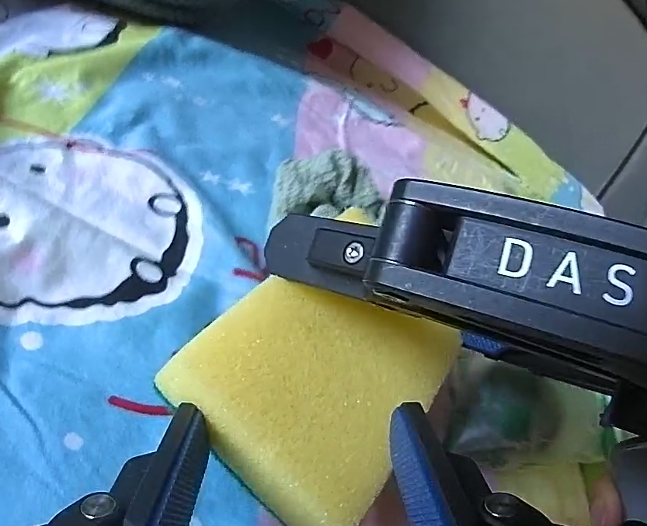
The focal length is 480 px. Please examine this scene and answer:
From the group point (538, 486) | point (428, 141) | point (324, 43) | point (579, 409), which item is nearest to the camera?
point (579, 409)

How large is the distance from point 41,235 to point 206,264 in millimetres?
68

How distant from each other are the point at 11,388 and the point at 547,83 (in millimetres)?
645

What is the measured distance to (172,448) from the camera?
89 mm

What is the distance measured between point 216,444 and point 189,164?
159 mm

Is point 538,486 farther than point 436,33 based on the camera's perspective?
No

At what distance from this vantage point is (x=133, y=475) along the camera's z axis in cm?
8.3

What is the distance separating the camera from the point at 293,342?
12.5 centimetres

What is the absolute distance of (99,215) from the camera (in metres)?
0.178

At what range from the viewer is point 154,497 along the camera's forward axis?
2.91 inches

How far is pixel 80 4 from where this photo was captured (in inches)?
11.50

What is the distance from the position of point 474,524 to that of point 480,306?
38 millimetres

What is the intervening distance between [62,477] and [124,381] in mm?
39

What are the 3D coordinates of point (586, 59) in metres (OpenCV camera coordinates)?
(0.356, -0.279, 0.539)

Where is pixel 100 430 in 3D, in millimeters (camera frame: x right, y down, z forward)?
(-67, 50, 127)

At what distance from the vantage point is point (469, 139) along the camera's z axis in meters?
0.548

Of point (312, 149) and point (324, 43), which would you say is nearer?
point (312, 149)

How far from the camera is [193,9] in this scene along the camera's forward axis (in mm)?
321

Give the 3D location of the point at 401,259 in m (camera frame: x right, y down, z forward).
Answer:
(0.012, -0.001, 0.076)

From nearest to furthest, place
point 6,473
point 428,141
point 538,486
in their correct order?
point 6,473 < point 538,486 < point 428,141

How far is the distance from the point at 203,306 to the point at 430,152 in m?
0.305

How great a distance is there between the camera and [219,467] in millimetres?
140

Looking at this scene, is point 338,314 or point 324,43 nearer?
point 338,314
